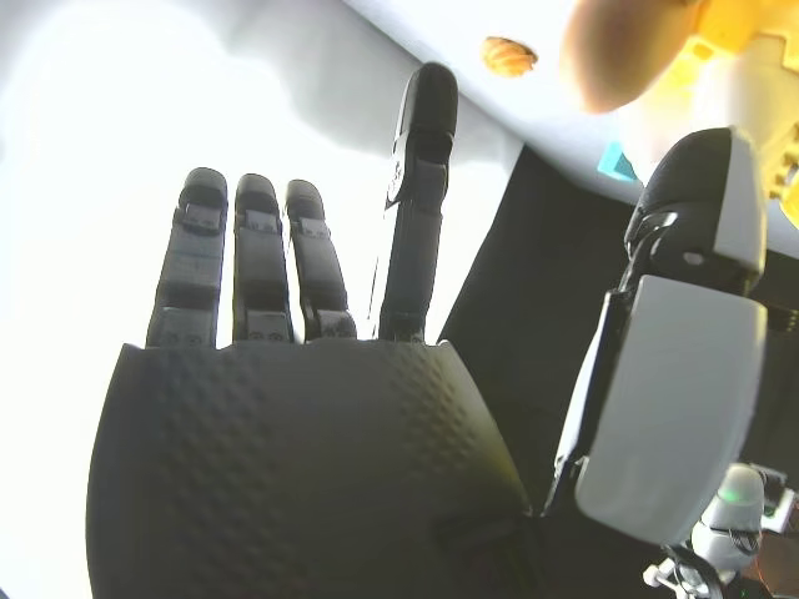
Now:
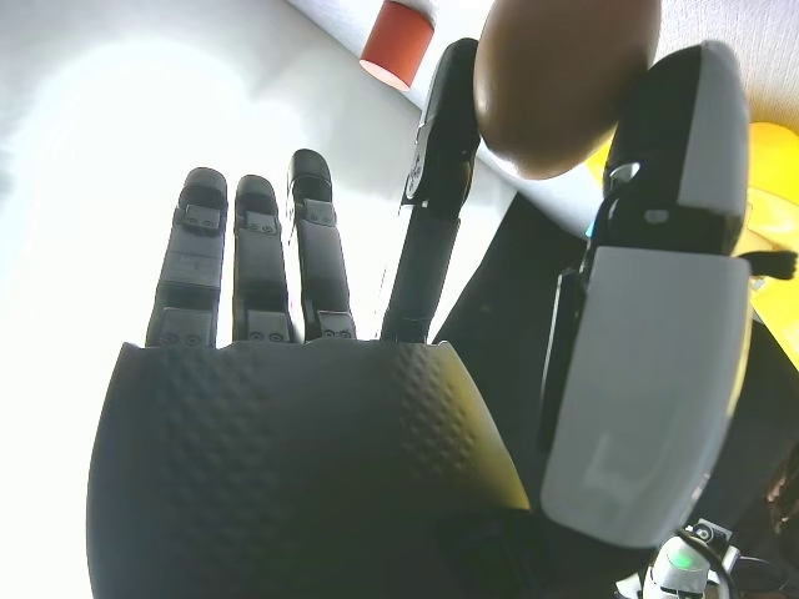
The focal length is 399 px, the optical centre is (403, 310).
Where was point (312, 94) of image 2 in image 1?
[289, 46]
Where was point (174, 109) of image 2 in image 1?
[144, 71]
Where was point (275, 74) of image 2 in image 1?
[247, 27]
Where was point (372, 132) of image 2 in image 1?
[358, 84]
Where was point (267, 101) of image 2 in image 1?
[242, 57]
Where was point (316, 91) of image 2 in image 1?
[293, 44]
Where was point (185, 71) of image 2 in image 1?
[152, 30]
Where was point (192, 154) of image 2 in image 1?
[168, 117]
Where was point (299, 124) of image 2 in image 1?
[278, 79]
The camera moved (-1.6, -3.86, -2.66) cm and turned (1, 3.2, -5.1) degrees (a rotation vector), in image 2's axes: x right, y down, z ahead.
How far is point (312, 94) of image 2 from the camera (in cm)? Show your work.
Same point in image 1: (289, 46)
Lens distortion: too large to triangulate
Depth: about 41.0 cm
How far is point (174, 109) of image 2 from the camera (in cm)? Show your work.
Same point in image 1: (144, 71)
Lens distortion: too large to triangulate
Depth: about 34.1 cm
